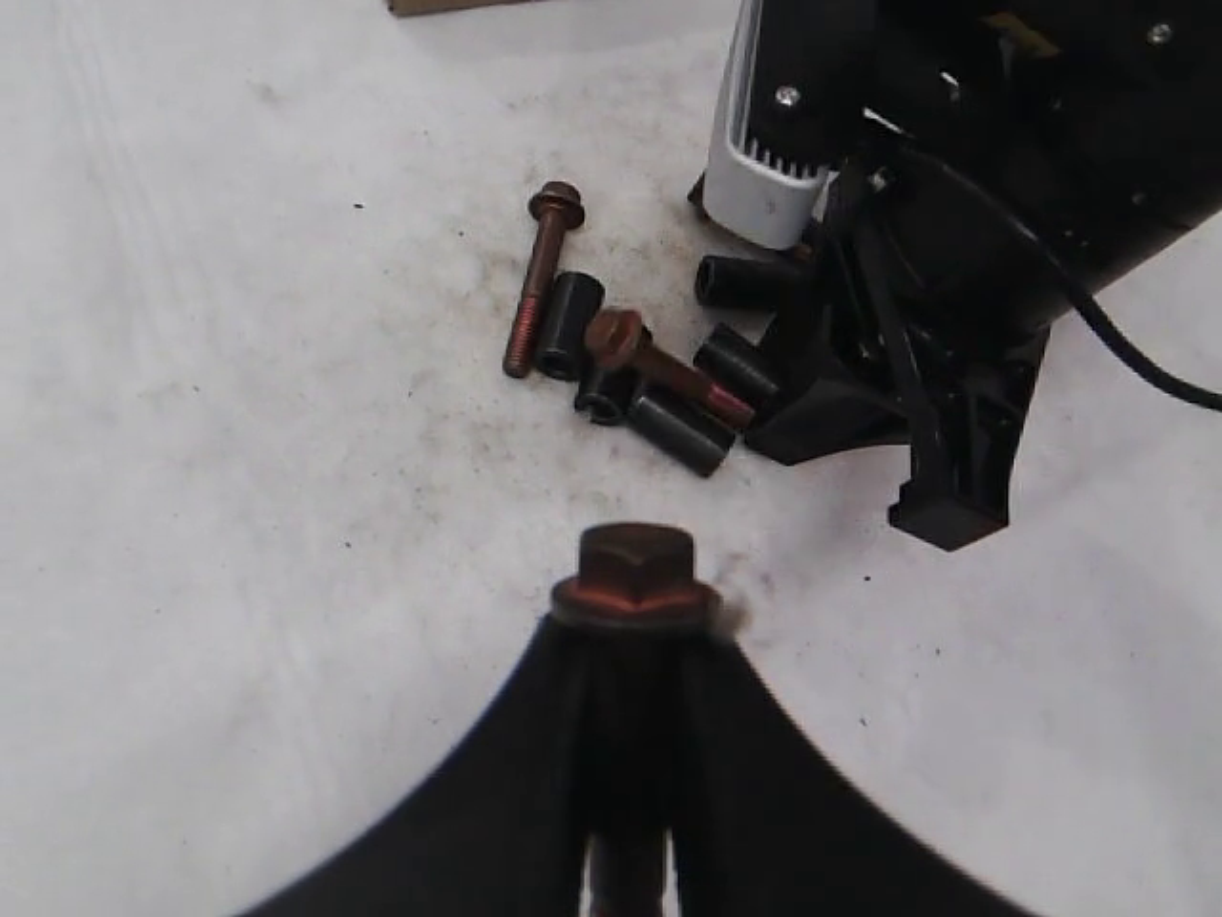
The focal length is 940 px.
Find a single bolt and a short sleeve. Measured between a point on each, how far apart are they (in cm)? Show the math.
Single bolt: pixel (545, 274), depth ≈ 32.3 cm
Short sleeve: pixel (568, 325), depth ≈ 30.9 cm
Difference in the image plane ≈ 2.1 cm
Depth difference = 32.3 − 30.9 = 1.4 cm
Straight-line distance = √(difference in the image plane² + depth difference²) = √(2.1² + 1.4²) = 2.5 cm
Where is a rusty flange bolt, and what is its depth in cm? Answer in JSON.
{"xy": [648, 570], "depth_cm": 10.6}
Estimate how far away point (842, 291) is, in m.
0.276
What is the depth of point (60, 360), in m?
0.274
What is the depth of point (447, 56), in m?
0.367
